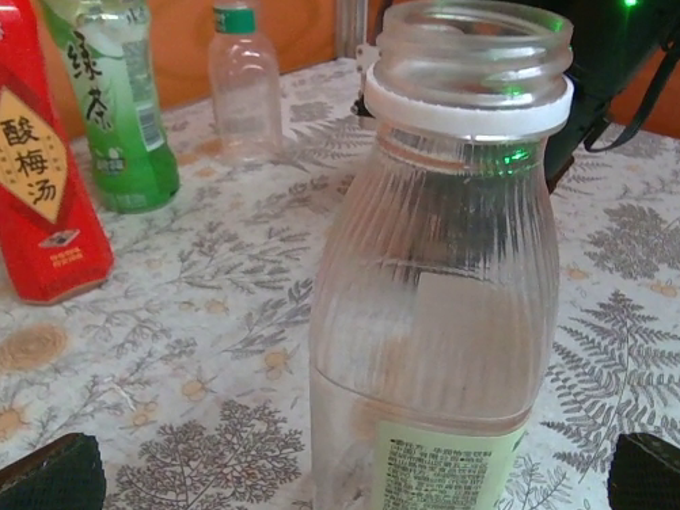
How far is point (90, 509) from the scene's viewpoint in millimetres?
91

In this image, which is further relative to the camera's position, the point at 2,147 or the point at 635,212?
the point at 635,212

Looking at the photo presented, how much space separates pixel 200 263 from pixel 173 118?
0.960 feet

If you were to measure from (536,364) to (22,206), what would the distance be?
288 millimetres

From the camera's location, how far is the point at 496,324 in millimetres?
114

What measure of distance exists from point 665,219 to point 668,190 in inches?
2.36

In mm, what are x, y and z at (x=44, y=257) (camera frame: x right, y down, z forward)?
(-176, 1, 314)

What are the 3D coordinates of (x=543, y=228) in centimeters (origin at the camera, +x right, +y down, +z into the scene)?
(4.3, -0.6, 11.2)

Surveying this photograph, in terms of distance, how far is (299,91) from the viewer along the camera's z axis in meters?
0.691

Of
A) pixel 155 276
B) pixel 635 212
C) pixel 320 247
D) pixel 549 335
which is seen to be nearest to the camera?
pixel 549 335

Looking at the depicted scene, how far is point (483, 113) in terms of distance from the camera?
92 mm

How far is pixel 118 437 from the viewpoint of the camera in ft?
0.833

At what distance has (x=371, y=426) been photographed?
13.4cm

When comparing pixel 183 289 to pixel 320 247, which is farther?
pixel 320 247

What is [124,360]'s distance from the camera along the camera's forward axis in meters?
0.297

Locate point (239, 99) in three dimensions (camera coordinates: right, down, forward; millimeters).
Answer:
(-88, -136, 470)

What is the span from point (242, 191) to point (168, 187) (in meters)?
0.061

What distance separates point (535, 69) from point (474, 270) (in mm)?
40

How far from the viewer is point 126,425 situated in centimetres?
26.0

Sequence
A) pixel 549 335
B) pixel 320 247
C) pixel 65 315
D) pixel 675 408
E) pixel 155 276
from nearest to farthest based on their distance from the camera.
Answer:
pixel 549 335 → pixel 675 408 → pixel 65 315 → pixel 155 276 → pixel 320 247

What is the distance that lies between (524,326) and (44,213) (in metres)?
0.286

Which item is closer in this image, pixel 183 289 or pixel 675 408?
pixel 675 408

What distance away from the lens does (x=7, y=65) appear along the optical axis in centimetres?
26.3
